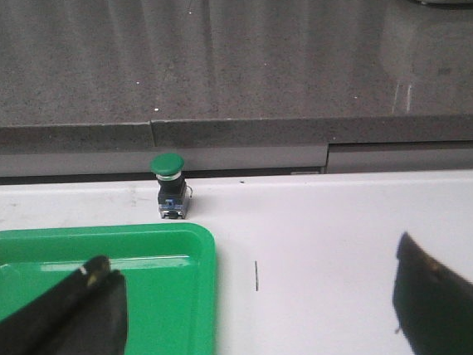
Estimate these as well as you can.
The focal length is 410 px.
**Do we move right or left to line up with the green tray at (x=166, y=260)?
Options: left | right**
left

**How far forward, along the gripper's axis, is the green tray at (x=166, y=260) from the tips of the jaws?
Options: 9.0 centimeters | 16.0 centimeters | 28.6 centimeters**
28.6 centimeters

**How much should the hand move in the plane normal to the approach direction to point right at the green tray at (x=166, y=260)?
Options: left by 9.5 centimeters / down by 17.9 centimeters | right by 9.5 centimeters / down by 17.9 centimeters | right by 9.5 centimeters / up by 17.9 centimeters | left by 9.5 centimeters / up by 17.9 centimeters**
left by 9.5 centimeters / down by 17.9 centimeters

